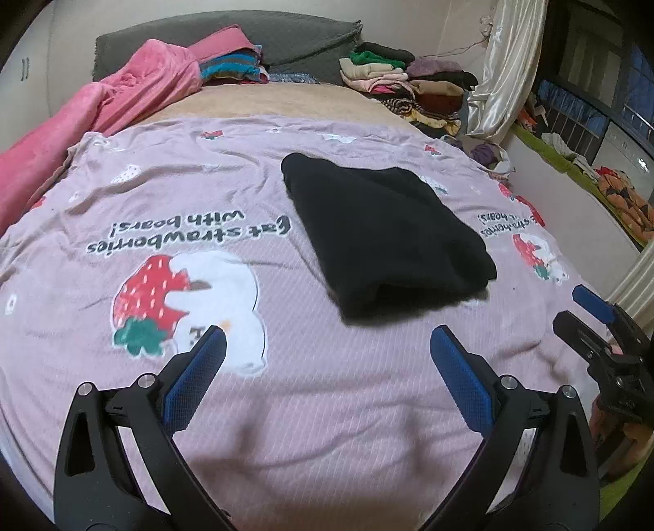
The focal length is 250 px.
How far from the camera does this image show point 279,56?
139.8 cm

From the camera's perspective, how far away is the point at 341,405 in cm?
15.7

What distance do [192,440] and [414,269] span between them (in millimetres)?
217

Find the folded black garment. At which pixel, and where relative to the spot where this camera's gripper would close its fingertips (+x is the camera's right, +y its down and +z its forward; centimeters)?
(384, 233), offset (5.0, -5.8, 8.2)

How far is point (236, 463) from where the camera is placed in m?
0.116

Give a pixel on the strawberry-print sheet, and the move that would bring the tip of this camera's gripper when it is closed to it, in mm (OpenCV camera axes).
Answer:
(163,196), offset (-226, -123, 158)

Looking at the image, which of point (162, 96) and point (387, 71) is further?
point (387, 71)

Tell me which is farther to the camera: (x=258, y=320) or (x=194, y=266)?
(x=194, y=266)

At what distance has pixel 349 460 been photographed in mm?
133

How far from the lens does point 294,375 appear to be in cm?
16.9

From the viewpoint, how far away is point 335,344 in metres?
0.198

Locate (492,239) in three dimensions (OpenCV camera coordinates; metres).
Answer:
(0.287, -0.036, 0.367)

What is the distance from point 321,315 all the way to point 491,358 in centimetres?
17.7

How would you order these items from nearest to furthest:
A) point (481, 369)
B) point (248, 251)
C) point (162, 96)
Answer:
point (481, 369) → point (248, 251) → point (162, 96)

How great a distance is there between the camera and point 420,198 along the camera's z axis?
0.993 ft

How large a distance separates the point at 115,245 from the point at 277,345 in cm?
22.9

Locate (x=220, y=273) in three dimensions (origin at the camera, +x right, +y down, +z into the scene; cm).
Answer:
(-10.4, 1.3, 23.0)

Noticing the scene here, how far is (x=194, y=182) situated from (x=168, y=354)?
0.256 metres

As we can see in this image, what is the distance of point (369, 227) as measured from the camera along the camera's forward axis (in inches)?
8.42
